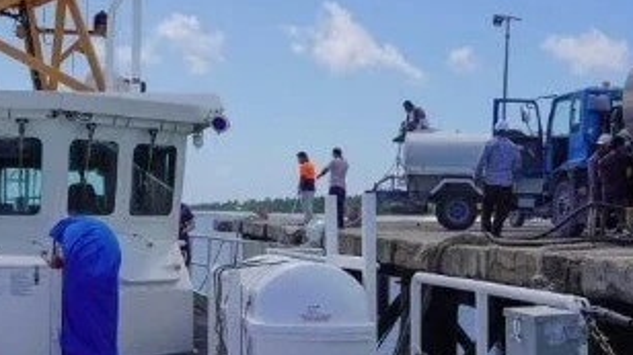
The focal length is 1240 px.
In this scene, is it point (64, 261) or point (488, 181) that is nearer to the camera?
point (64, 261)

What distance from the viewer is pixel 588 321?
15.0 feet

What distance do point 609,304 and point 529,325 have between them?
565 centimetres

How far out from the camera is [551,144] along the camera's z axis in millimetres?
20789

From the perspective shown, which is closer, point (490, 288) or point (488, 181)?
point (490, 288)

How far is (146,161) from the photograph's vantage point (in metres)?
11.0

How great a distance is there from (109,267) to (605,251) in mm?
5359

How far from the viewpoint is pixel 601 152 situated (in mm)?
16285

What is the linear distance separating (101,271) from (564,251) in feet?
15.7

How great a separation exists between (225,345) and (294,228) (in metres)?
9.35

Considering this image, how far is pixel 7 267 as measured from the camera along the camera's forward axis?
8.08m

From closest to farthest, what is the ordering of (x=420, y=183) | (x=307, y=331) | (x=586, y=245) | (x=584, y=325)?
(x=584, y=325)
(x=307, y=331)
(x=586, y=245)
(x=420, y=183)

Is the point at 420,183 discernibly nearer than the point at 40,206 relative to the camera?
No

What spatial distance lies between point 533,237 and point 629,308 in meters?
4.93

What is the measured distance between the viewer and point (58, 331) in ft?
26.5

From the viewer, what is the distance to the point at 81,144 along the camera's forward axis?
412 inches

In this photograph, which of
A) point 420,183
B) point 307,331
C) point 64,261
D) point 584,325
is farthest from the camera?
point 420,183

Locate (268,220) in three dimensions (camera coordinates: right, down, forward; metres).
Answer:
(-0.81, 0.73, 20.88)

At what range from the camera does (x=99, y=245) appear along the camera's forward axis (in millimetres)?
8023

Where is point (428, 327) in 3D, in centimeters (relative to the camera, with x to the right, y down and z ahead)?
(123, 165, 1372)

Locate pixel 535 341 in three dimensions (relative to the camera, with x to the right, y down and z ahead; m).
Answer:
(0.77, 0.58, 4.43)

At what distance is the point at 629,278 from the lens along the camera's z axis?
29.1ft

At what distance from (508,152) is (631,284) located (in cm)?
615
